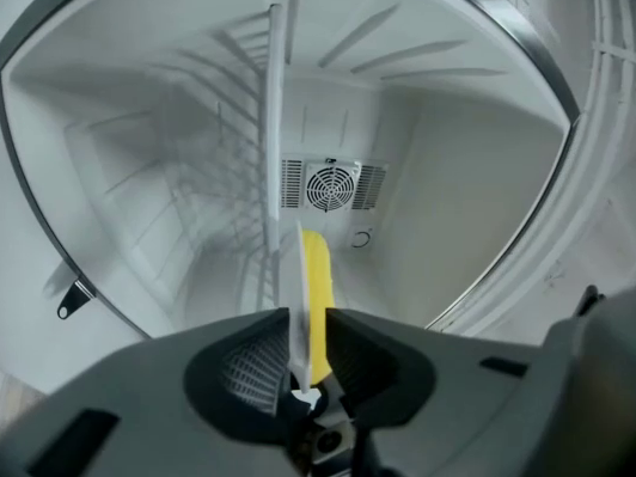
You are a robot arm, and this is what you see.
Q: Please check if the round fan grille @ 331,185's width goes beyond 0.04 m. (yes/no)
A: yes
